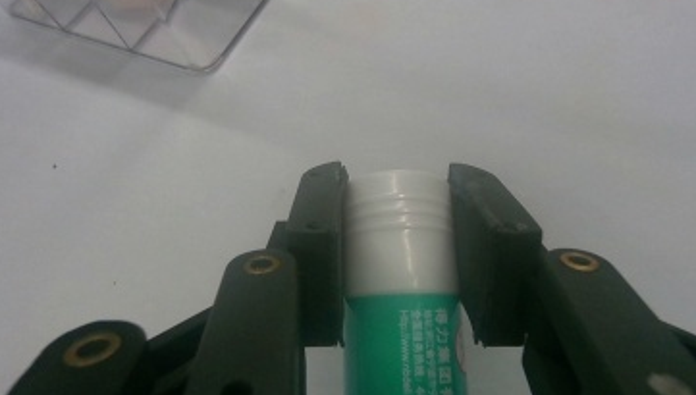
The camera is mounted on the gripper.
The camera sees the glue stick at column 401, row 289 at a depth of 8.7 centimetres.
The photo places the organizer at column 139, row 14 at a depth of 16.8 centimetres.
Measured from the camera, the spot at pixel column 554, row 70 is 16.7 centimetres away.
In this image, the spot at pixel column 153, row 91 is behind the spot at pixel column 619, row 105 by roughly 2.9 centimetres.
